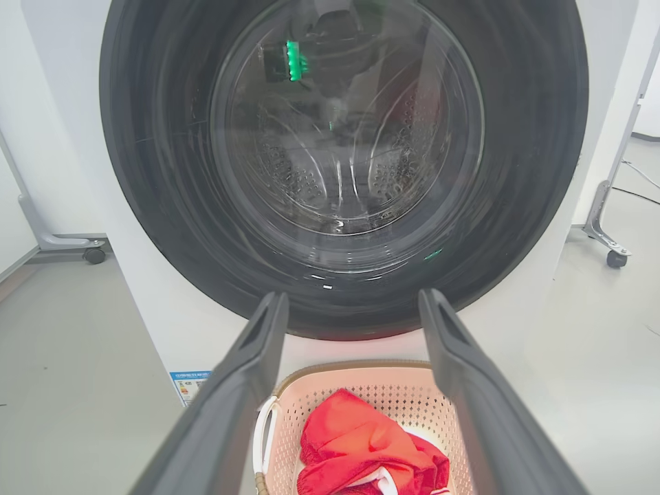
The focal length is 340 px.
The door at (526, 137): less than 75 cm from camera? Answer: Yes.
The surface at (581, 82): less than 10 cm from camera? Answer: No.
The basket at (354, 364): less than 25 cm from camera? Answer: No.
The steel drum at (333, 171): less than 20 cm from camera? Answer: No.
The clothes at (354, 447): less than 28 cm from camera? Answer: No.
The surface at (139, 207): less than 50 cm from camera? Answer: Yes.
